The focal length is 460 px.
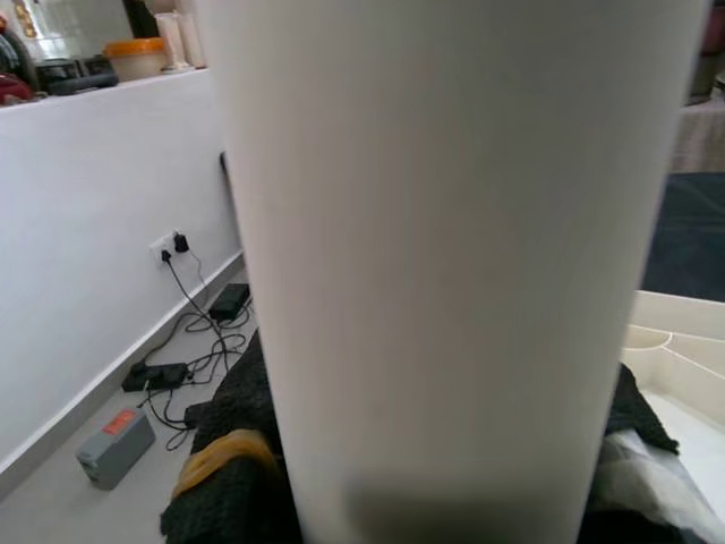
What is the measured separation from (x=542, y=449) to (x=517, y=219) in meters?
0.03

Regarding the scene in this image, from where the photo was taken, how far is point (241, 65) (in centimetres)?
5.8

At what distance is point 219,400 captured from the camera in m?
0.09

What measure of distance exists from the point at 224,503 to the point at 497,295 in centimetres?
4.4

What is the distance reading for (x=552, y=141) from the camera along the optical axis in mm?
52

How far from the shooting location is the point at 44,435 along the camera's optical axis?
1.18 m

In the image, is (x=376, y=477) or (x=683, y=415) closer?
(x=376, y=477)

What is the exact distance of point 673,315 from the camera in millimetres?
333

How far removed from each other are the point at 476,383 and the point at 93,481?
1.32 meters

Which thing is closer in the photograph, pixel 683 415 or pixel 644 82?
pixel 644 82

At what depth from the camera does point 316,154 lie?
0.174 feet

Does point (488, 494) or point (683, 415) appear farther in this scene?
point (683, 415)

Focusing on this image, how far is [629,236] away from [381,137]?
32 mm

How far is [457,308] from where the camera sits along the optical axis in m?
0.05

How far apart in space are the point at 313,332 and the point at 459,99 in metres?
0.03

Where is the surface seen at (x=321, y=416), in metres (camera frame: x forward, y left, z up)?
(0.054, 0.005, -0.018)

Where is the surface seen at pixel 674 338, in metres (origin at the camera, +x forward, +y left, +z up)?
(0.311, -0.213, -0.049)

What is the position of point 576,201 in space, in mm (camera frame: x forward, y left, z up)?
(50, -24, 7)

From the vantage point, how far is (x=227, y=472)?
0.06 meters

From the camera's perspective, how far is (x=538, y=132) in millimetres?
54

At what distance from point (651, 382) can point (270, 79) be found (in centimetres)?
33.9
